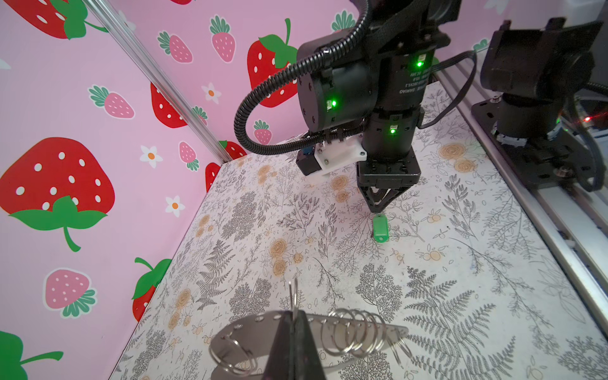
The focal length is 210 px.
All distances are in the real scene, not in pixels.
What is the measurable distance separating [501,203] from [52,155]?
80.0 cm

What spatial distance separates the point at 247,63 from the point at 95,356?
73.5 centimetres

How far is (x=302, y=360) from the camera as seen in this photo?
66mm

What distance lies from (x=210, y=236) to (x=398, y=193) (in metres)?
0.460

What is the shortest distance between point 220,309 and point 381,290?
0.945ft

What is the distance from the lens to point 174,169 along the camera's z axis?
2.210 feet

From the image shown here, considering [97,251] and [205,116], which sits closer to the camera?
[97,251]

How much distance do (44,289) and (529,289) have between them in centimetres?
74.0

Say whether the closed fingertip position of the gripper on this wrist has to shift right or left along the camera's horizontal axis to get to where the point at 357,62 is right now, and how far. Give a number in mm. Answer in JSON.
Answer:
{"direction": "right", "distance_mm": 51}

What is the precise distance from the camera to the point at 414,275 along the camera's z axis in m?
0.283

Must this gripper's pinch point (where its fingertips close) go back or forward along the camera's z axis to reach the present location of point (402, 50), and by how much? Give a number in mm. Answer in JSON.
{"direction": "forward", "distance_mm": 77}

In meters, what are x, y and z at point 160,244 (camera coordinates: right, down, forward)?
(-0.373, 0.116, 0.591)

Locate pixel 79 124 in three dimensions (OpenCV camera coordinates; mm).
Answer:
(-493, -162, 487)

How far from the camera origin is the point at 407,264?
0.294 meters

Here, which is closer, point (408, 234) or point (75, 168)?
point (408, 234)

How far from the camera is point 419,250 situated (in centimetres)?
29.8

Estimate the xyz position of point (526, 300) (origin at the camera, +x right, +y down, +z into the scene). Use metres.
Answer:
(0.242, 0.097, 0.221)

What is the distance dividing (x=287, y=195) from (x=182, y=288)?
309mm

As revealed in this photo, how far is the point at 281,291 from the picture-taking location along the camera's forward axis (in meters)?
0.362

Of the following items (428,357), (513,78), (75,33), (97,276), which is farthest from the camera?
(75,33)

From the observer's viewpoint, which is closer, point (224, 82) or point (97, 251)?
point (97, 251)

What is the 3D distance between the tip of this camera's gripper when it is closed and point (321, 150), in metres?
0.204

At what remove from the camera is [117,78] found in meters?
0.577

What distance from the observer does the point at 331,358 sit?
0.882 ft

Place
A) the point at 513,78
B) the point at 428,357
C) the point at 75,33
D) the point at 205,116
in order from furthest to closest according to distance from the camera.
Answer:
the point at 205,116
the point at 75,33
the point at 513,78
the point at 428,357

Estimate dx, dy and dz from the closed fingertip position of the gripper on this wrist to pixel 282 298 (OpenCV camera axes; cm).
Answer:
(-2.0, 10.2, 25.8)

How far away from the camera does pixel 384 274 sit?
0.985 ft
